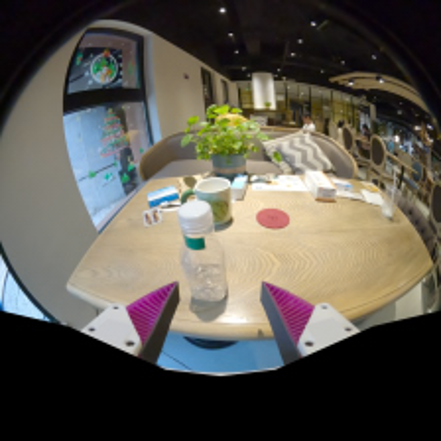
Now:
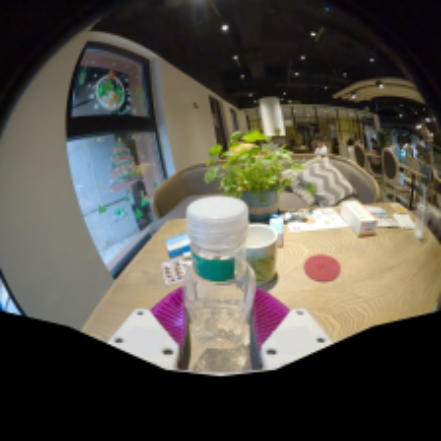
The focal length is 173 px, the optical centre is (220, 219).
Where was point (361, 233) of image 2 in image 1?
[318, 197]
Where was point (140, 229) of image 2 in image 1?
[126, 193]
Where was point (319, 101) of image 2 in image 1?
[315, 82]
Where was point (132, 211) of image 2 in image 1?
[119, 177]
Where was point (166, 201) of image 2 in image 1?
[151, 166]
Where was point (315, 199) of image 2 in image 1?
[292, 170]
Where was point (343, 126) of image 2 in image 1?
[337, 109]
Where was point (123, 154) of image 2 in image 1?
[113, 123]
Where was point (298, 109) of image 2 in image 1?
[292, 86]
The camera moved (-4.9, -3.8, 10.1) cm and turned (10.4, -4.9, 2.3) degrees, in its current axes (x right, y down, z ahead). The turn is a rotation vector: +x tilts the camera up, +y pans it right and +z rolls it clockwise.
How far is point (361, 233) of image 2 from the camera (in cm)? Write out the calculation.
Match in image 1: (318, 197)
Lens distortion: too large to triangulate
Depth by eye ≈ 36.9 cm
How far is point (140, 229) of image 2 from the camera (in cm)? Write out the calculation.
Match in image 1: (126, 193)
Lens distortion: too large to triangulate
Depth by eye ≈ 142.4 cm
